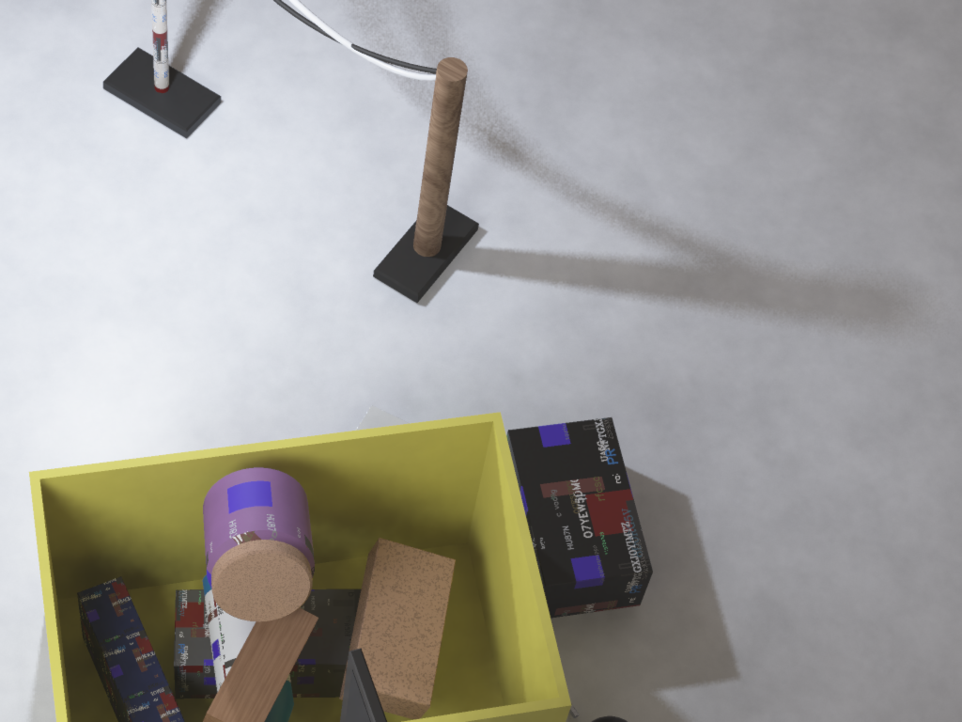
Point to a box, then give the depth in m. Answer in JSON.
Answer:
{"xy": [402, 623], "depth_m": 1.765}

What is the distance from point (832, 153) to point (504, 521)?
672 millimetres

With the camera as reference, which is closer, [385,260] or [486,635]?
[486,635]

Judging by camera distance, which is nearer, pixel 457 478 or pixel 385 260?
pixel 457 478

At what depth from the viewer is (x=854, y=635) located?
1.928m

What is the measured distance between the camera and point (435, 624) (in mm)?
1775

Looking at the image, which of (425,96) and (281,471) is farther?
(425,96)

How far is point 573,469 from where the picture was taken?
190.8cm

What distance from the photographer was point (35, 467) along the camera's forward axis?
6.338ft

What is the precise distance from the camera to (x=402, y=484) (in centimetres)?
181.2

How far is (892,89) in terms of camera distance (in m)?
2.274

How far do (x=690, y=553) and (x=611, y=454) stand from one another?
0.402ft

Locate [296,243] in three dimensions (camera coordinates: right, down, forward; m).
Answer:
(-0.180, -0.114, 2.090)

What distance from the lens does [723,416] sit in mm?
2036

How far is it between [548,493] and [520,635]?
0.607 feet

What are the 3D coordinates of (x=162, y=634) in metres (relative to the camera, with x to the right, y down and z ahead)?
(-0.275, 0.236, 1.856)

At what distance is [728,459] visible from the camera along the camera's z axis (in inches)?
79.21

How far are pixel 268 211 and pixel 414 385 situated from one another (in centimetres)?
24.1
